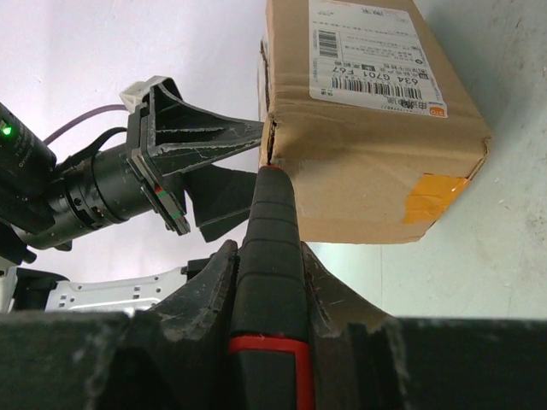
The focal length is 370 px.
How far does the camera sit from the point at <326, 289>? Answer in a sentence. The point at <326, 289> appears at a camera distance of 10 centimeters.
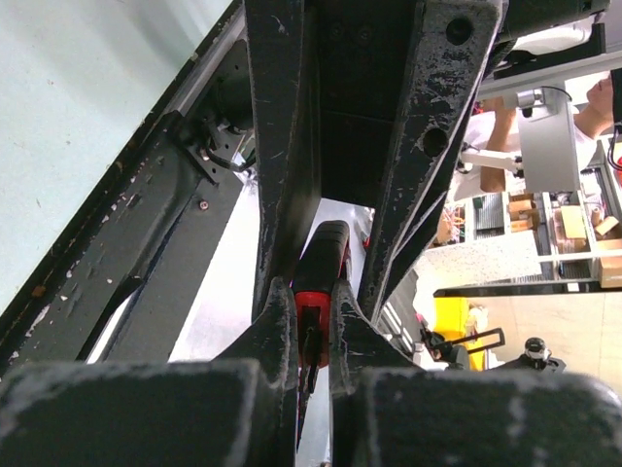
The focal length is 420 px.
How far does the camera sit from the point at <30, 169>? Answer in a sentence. The point at <30, 169> appears at a camera distance of 30 centimeters.
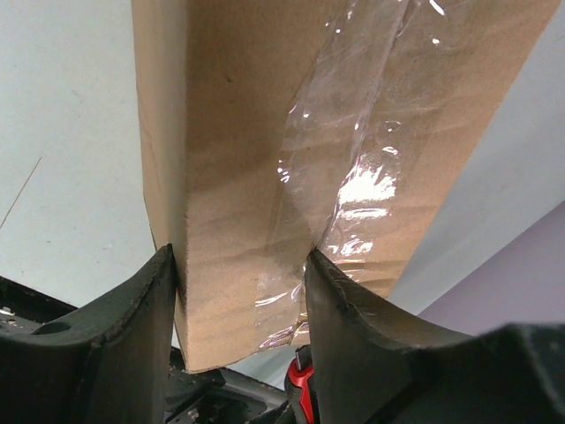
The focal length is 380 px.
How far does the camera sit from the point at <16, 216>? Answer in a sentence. The point at <16, 216> appears at a camera distance of 19 centimeters.
